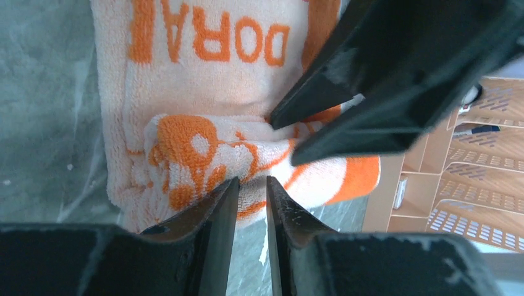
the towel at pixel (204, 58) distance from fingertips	7.2 cm
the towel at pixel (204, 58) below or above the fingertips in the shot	above
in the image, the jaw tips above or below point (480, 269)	above
